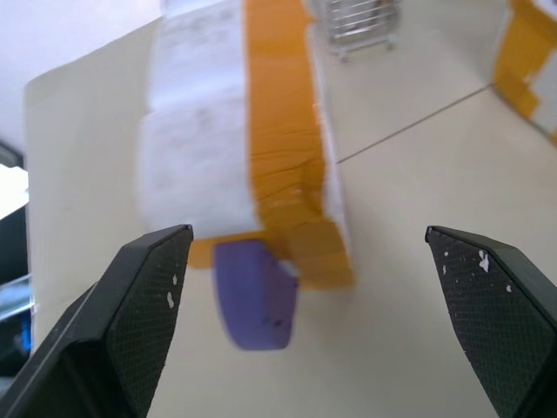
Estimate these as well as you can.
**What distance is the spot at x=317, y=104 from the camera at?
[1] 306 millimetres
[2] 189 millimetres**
[2]

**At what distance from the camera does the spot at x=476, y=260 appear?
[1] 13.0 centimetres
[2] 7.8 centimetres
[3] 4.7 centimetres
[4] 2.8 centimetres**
[2]

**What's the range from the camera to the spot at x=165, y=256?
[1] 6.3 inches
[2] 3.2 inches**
[2]

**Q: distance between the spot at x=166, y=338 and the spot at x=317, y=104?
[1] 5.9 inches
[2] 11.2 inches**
[1]

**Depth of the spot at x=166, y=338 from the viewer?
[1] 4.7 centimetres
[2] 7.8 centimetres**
[2]

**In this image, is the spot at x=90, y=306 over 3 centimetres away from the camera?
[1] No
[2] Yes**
[2]

